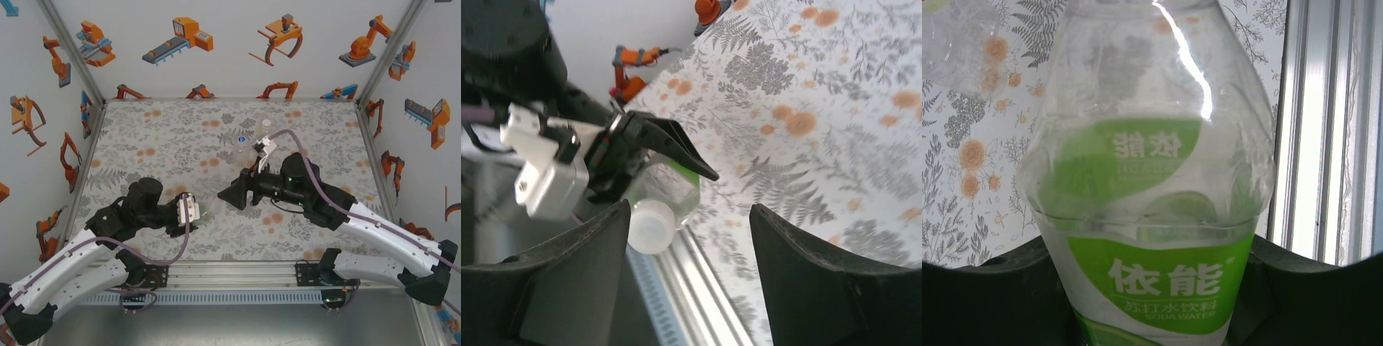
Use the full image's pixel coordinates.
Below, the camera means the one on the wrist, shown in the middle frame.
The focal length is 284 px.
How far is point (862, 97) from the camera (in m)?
0.43
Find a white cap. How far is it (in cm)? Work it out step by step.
Position in the image: (650, 225)
Edges: (650, 255), (656, 199)
Apparent size = sqrt((656 - 650)**2 + (255 - 199)**2) = 56 px
True size ~ 3.7 cm
Distance from the camera = focal length * true size / apparent size = 284 * 3.7 / 56 = 18.8 cm
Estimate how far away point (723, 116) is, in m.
0.55
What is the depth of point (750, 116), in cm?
51.8
